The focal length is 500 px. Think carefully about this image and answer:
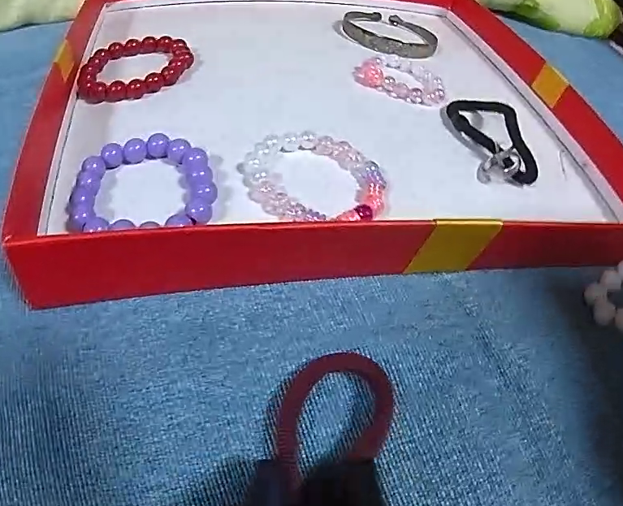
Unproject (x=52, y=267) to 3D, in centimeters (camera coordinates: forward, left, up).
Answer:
(12.9, 7.4, -0.2)

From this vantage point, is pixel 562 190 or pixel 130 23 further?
pixel 130 23

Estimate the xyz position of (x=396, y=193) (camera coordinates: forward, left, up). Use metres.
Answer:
(0.194, -0.033, 0.024)

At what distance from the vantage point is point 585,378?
0.506ft

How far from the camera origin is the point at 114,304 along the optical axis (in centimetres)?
14.6

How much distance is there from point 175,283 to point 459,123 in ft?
0.52

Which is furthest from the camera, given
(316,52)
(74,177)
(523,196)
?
(316,52)

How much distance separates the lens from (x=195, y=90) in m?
0.23

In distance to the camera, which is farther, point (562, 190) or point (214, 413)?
point (562, 190)

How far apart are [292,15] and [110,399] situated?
0.27 m

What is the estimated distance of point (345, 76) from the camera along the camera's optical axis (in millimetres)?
254

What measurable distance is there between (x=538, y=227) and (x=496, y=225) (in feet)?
0.07

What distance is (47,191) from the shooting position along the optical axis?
0.541 feet

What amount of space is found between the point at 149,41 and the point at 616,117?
0.34 metres

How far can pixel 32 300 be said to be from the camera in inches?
5.38

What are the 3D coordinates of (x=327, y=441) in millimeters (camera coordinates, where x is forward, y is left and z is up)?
(127, -4, -50)

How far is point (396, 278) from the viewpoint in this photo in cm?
16.9

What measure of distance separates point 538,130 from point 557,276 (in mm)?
116

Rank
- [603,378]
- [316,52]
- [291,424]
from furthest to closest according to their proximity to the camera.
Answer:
[316,52] → [603,378] → [291,424]

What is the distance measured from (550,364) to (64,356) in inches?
6.22

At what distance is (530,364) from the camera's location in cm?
15.4

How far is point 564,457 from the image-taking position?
0.13 m

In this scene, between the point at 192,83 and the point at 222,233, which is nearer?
the point at 222,233
